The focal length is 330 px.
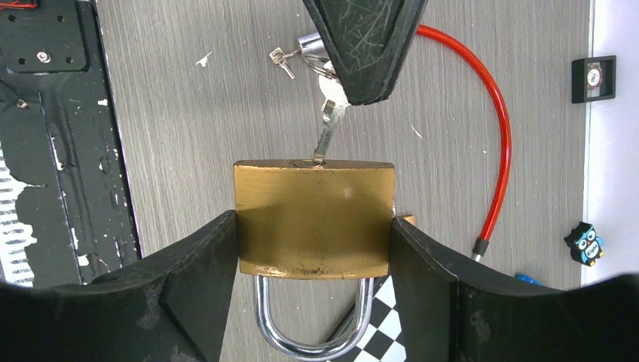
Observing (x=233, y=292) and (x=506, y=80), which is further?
(x=506, y=80)

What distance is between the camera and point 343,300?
46.4 cm

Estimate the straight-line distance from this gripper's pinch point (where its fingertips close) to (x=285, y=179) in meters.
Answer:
0.029

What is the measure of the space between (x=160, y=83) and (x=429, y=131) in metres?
0.354

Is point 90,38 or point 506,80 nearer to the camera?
point 90,38

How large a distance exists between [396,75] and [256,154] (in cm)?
30.6

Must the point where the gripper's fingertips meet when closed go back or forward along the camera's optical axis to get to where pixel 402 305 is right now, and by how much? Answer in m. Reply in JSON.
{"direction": "back", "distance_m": 0.030}

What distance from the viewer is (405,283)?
0.373 ft

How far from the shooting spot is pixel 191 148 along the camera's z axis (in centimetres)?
38.3

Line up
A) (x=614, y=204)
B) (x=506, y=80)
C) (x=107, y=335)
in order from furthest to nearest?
(x=614, y=204), (x=506, y=80), (x=107, y=335)

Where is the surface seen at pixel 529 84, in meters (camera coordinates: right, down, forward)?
(0.328, -0.153, 0.508)

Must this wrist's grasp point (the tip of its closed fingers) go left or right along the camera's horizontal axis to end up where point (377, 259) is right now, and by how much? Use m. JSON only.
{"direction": "right", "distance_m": 0.027}

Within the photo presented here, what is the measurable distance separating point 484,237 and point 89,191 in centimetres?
54.1

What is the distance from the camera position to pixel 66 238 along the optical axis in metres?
0.356

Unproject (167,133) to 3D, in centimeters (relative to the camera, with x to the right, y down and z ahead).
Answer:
(-17.7, -5.6, 37.4)

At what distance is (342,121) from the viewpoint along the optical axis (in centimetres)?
43.0

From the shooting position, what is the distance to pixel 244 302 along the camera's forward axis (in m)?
0.424

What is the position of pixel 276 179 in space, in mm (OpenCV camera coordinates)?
(-18, -1, 130)

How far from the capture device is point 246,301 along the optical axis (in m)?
0.425

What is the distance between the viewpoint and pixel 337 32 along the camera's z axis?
11.1cm

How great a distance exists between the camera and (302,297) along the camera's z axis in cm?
44.5

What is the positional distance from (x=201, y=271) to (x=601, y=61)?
69.3 centimetres

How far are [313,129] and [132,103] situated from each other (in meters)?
0.210

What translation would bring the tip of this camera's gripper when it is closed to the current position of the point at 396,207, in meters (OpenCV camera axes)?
(0.111, 0.019, 0.319)

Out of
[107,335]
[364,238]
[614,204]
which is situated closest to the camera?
[107,335]

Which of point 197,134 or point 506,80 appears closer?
point 197,134

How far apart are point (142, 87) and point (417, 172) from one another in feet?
1.205
